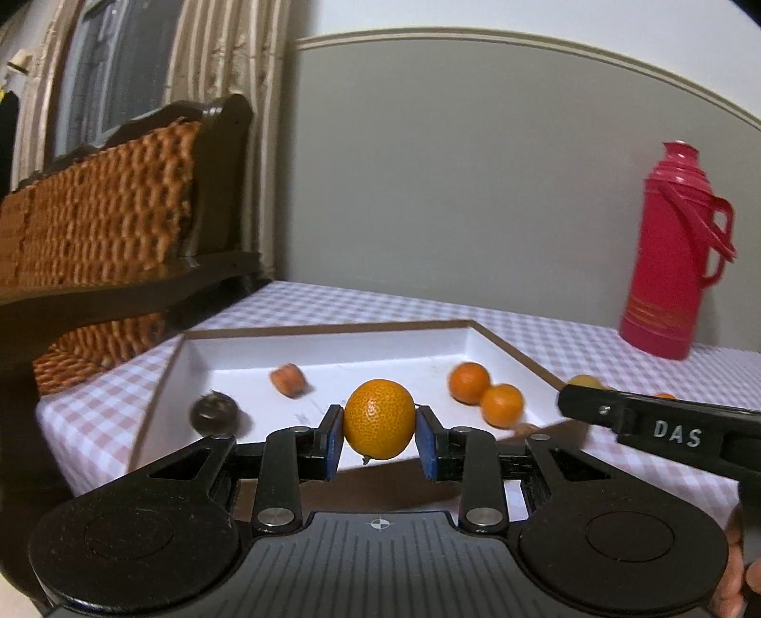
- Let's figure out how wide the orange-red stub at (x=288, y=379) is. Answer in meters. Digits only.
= 0.027
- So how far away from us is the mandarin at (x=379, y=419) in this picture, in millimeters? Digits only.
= 140
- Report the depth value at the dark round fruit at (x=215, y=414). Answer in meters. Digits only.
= 0.238
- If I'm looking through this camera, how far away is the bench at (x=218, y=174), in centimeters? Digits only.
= 58.2
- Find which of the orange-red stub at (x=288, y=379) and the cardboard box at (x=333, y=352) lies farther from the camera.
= cardboard box
